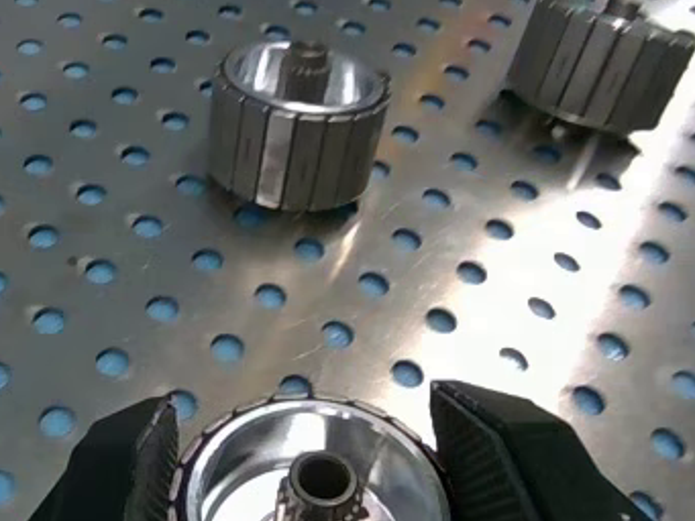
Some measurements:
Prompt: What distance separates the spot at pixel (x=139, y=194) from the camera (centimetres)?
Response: 17.5

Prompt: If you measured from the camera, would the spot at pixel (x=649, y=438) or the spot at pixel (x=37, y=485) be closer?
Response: spot at pixel (x=37, y=485)

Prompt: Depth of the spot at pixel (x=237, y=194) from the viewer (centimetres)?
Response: 18.1

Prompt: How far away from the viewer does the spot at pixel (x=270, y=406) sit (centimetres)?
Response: 11.6

